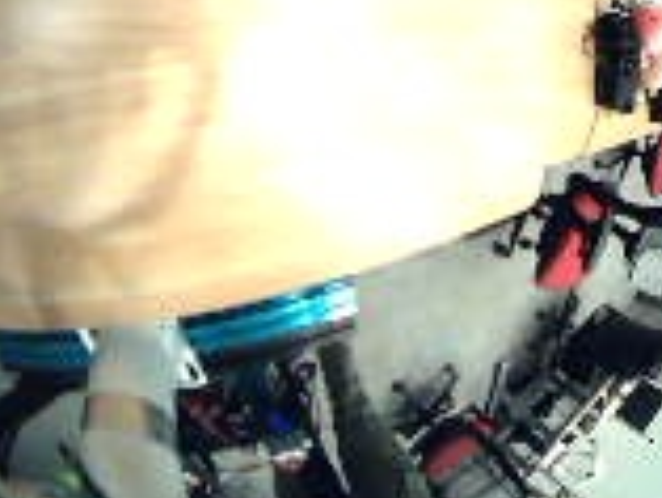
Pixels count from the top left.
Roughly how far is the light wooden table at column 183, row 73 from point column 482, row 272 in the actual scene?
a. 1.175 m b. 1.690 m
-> b.
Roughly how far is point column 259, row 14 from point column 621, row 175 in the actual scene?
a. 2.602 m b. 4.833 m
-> a.
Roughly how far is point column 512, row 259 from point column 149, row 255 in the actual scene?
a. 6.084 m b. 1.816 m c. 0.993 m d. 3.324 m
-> b.
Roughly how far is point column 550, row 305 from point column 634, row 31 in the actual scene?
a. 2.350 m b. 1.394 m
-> a.
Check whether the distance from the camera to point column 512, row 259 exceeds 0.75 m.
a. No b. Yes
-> b.
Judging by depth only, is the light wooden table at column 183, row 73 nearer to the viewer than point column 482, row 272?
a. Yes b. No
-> a.
